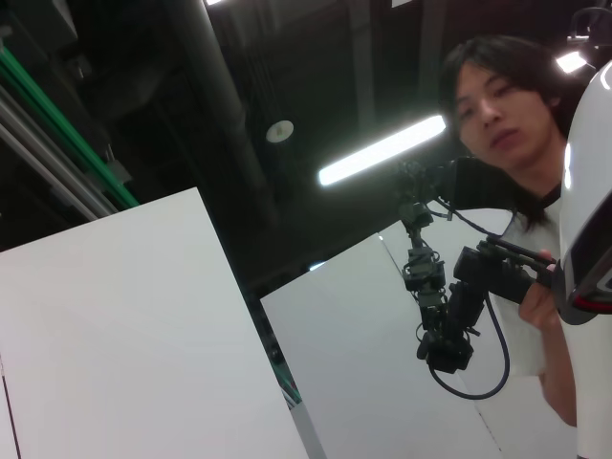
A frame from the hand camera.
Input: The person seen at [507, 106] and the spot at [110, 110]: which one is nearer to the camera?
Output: The person seen at [507, 106] is nearer.
